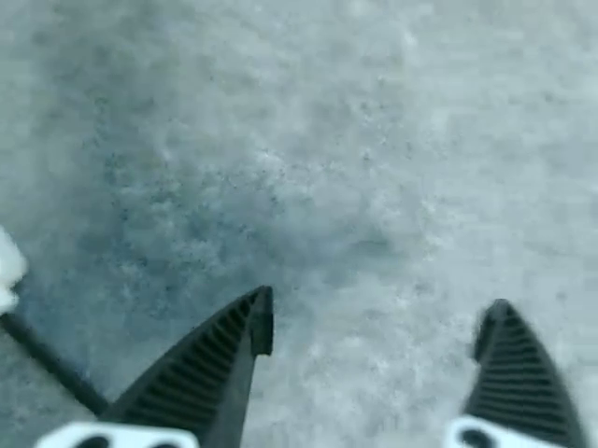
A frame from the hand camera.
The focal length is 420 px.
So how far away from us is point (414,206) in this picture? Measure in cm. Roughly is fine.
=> 16 centimeters
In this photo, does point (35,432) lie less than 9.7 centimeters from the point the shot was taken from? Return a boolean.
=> false
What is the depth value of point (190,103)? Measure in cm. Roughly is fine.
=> 16 centimeters
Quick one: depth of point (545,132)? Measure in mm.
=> 172 millimeters
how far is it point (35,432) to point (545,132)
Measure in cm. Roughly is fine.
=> 22 centimeters
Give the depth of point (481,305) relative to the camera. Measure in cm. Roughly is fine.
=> 16 centimeters
